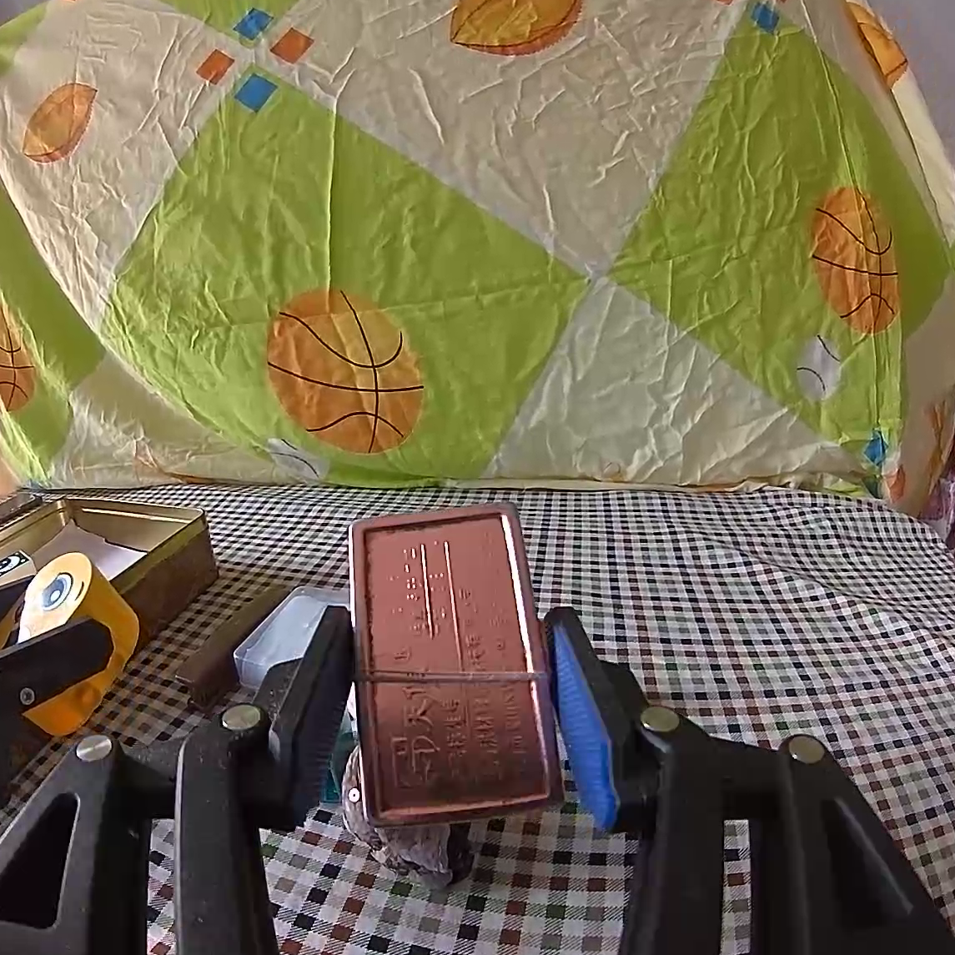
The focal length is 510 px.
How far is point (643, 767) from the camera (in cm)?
6.7
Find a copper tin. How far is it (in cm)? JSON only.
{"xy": [456, 727], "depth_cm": 9.8}
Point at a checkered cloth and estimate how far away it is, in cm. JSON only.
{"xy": [771, 614], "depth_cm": 27.9}
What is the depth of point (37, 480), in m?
0.541
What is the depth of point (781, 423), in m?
0.434
